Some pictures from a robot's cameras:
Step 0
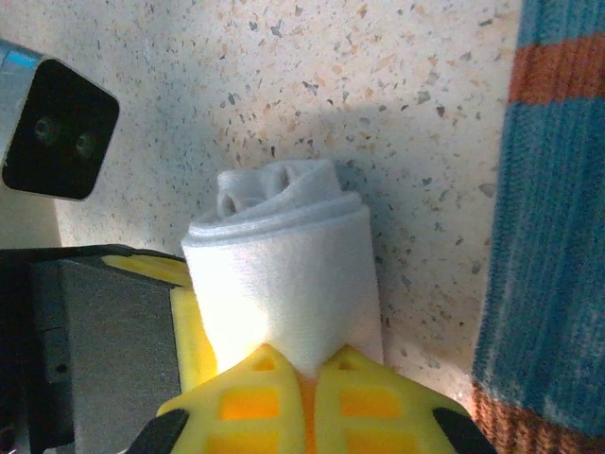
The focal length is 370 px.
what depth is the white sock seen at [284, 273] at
3.3in.
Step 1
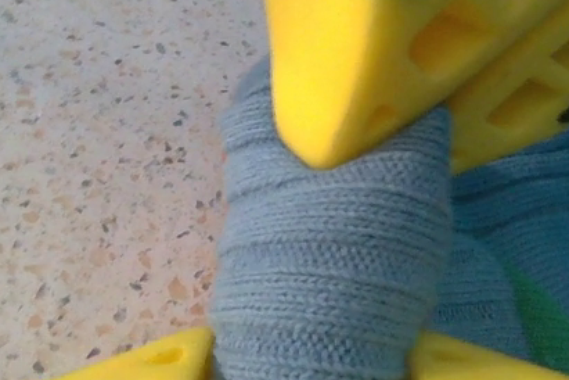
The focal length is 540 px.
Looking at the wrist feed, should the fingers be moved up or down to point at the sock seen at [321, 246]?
Up.
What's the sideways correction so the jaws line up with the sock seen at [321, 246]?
Right by 0.1in.
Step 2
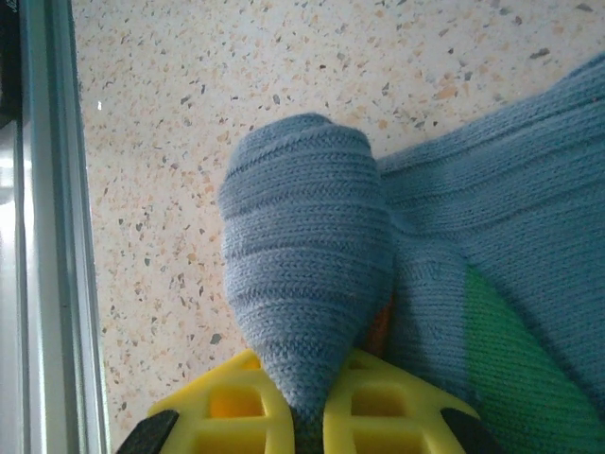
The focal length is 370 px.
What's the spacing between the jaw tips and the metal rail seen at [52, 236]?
7.2in.
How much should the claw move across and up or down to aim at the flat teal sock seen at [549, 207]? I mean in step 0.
Right by 1.6in, up by 1.9in.
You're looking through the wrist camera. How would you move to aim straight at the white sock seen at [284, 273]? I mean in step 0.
Left by 0.2in, up by 1.1in.
